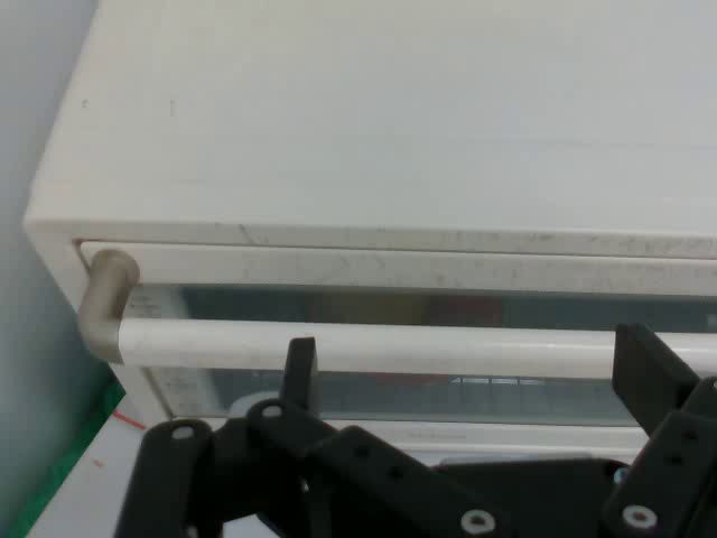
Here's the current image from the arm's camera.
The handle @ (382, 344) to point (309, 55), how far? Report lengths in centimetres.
approx. 16.9 cm
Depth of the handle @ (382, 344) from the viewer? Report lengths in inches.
approx. 11.5 in
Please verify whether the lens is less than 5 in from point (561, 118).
no
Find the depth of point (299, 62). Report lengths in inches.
approx. 14.3 in
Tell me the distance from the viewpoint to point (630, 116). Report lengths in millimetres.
approx. 343 mm
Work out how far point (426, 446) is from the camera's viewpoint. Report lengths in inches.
approx. 15.9 in
